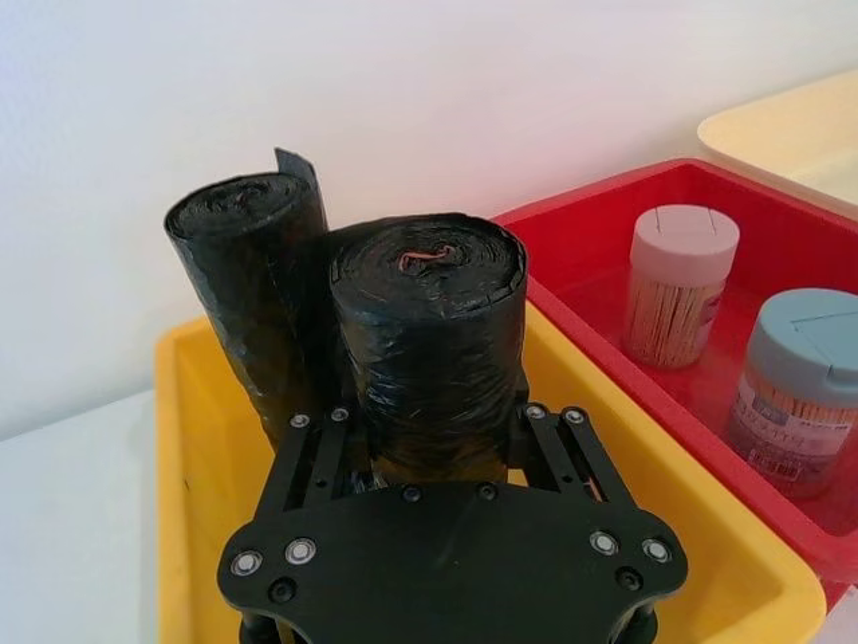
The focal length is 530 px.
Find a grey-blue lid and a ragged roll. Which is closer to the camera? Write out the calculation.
Grey-blue lid: pixel (802, 345), depth ≈ 20.7 cm
Ragged roll: pixel (426, 289), depth ≈ 12.7 cm
Depths: 12.7 < 20.7
Closer to the camera: ragged roll
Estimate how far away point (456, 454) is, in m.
0.147
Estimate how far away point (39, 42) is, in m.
0.243
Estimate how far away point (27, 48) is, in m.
0.243
